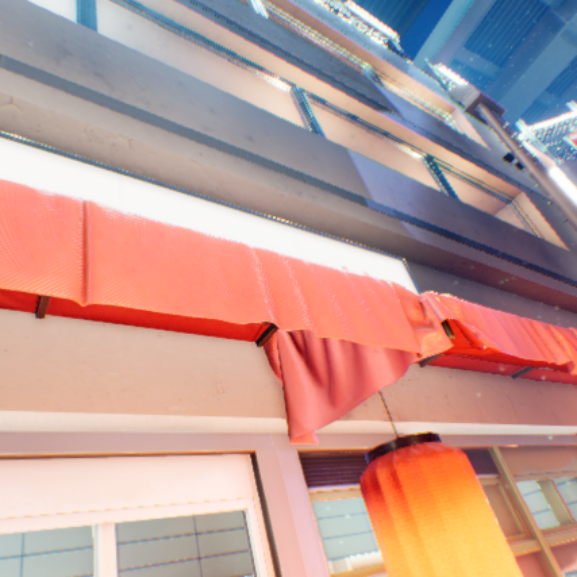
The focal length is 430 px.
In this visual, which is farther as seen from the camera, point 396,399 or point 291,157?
point 291,157

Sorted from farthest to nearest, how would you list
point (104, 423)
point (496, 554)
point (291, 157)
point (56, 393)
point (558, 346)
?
1. point (291, 157)
2. point (558, 346)
3. point (104, 423)
4. point (56, 393)
5. point (496, 554)

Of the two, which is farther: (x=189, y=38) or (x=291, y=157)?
(x=189, y=38)

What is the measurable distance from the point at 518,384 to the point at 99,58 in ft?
14.9

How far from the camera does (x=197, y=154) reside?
137 inches

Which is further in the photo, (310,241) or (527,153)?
(527,153)

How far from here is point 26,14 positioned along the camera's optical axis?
337 centimetres

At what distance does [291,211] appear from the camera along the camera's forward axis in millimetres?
4074

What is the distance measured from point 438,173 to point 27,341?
729 cm

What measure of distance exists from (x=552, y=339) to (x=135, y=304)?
213 cm

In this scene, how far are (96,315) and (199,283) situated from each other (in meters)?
1.09

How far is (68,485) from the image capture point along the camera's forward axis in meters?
1.62

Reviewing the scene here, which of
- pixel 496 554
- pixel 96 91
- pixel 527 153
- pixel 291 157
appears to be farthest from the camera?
pixel 527 153

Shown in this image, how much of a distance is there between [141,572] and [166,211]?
2.79 metres

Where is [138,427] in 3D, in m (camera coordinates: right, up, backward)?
(-0.72, -0.67, -1.93)

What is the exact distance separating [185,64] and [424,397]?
504 cm

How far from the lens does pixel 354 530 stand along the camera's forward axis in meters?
4.44

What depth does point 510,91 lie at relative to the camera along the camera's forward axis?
26.3 meters

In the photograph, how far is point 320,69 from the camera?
6948mm

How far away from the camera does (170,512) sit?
1.80m

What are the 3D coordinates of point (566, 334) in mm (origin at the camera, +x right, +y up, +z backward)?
(1515, -275, -2534)

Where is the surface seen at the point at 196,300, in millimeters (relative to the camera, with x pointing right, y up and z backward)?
(-240, -36, -1099)

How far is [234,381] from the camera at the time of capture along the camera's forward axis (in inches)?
88.5
